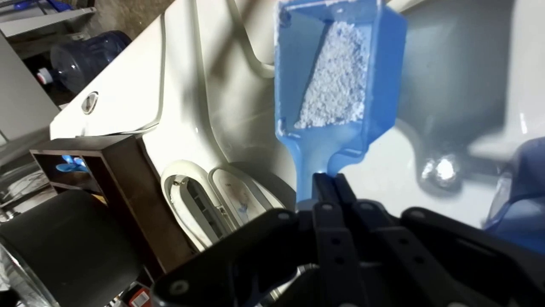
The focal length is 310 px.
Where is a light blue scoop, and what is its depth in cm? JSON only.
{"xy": [385, 81], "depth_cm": 16.0}
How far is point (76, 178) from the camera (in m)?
0.565
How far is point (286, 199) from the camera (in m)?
0.318
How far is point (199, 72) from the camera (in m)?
0.352
